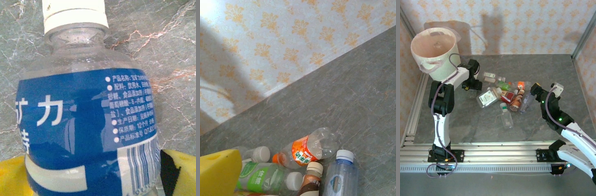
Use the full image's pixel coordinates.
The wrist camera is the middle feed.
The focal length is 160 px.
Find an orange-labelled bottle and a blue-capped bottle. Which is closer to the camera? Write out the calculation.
Orange-labelled bottle: at (310, 149), depth ≈ 31.5 cm
Blue-capped bottle: at (341, 175), depth ≈ 27.1 cm
Comparison: 27.1 < 31.5
Answer: blue-capped bottle
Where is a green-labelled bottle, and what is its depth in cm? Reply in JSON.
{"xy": [263, 179], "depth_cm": 31.2}
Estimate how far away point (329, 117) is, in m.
0.421
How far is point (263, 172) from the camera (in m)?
0.323
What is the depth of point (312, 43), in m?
0.547
